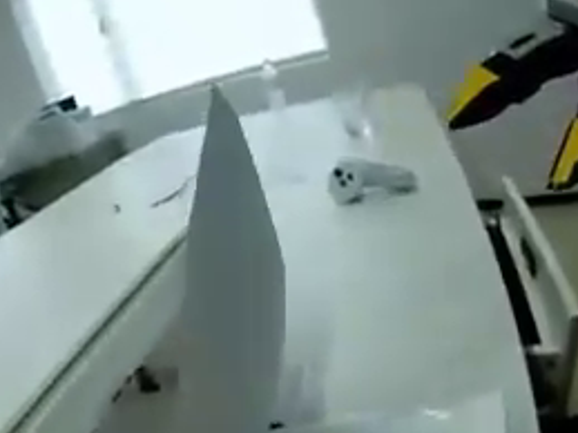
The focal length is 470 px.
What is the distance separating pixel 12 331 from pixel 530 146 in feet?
8.50

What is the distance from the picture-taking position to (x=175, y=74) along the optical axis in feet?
8.20

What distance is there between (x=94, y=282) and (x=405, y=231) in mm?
412

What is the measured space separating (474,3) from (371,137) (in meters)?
1.55

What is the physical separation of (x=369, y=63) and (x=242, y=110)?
0.72 m

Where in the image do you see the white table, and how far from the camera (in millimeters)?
(411,297), 434 millimeters

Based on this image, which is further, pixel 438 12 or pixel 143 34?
pixel 143 34

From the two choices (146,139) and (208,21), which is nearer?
(208,21)

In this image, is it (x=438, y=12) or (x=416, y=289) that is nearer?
(x=416, y=289)

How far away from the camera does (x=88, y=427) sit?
0.574 ft

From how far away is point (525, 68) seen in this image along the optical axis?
0.26 m

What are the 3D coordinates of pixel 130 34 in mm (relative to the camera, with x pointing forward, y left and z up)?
(2439, 836, 1068)

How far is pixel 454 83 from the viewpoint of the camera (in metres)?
2.25

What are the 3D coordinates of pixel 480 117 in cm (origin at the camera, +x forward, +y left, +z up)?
(27.1, -12.0, 6.4)

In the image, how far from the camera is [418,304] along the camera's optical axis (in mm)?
419

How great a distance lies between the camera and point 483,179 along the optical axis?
243.2cm

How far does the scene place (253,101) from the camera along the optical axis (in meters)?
2.47

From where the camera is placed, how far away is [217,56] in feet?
7.97
